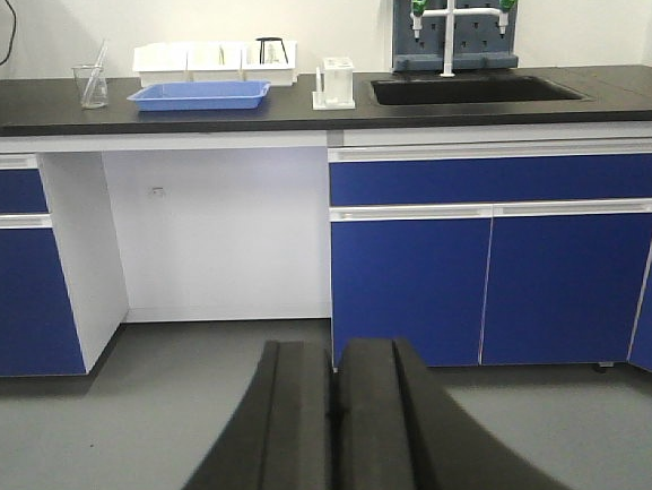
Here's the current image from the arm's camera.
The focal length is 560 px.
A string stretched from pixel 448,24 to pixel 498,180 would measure 0.64 m.
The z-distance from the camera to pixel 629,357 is 1.47 m.
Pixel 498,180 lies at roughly 1.29 m from the camera.
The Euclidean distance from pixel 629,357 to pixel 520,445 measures 0.41 m.
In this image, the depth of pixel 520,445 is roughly 1.34 m.
